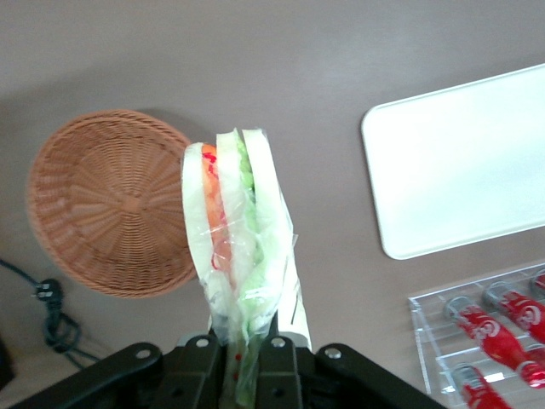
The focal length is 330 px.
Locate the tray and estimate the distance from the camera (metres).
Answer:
[464,162], 0.543 metres

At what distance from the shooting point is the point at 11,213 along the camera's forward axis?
0.552m

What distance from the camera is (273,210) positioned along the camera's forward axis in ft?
0.460

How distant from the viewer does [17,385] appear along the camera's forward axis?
2.070ft

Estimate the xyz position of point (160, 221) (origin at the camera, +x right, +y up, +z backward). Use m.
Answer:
(-0.190, -0.020, -0.547)

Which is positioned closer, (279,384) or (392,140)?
(279,384)

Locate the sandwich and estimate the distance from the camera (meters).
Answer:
[238, 239], 0.134 meters

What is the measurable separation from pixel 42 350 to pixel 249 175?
69.0 centimetres

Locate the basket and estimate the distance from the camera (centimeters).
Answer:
(102, 200), 53.8 centimeters

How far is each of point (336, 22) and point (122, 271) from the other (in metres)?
0.524

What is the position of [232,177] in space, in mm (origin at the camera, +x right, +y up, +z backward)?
(-18, 14, -143)

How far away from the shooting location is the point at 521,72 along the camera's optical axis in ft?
1.680

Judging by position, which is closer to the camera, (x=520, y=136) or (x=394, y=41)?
(x=394, y=41)

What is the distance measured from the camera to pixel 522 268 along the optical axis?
23.26 inches

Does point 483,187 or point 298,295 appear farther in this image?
point 483,187

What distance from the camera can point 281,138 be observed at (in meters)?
0.531

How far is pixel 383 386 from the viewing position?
0.302ft

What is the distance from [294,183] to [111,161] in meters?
0.295

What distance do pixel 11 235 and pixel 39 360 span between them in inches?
9.68

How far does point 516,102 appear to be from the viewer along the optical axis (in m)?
0.523
